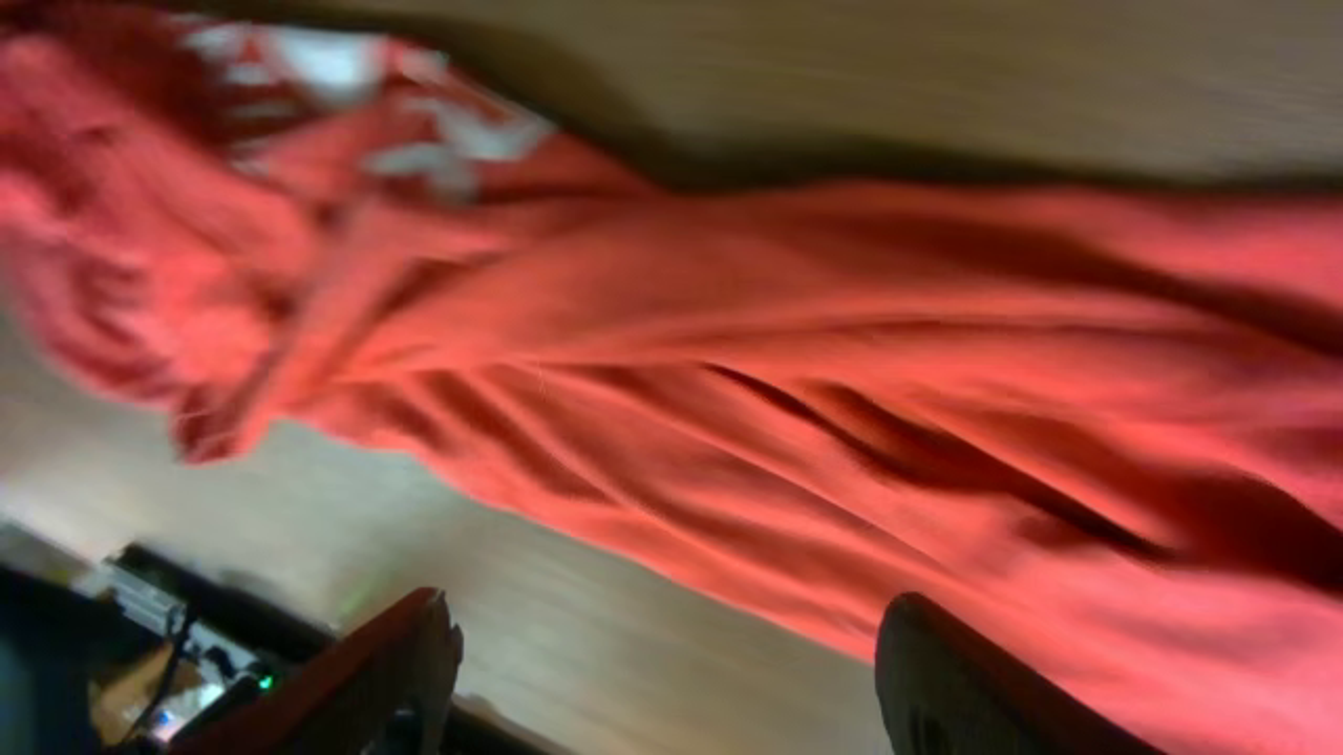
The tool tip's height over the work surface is 14.0 centimeters.
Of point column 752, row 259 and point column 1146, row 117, point column 752, row 259 is higher.
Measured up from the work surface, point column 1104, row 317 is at 1.6 centimeters.
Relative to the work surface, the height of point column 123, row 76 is 3.7 centimeters.
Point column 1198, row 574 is 2.7 centimeters above the work surface.
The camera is 20.2 centimeters above the work surface.
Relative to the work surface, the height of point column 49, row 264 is 3.6 centimeters.
